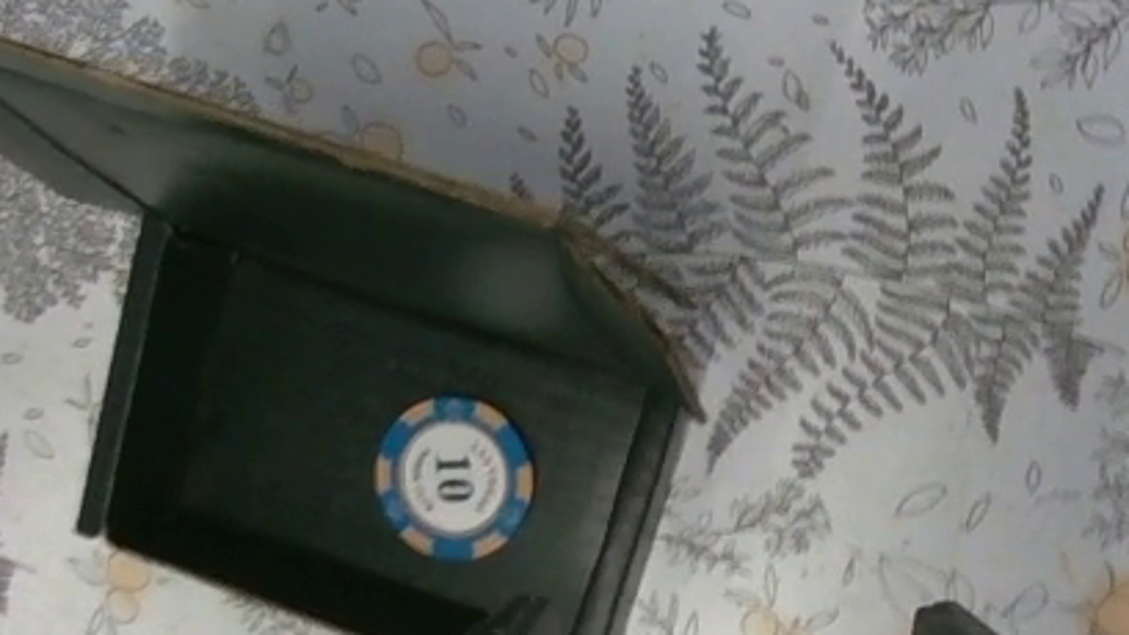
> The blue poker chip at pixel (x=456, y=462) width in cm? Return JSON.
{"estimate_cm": 4}
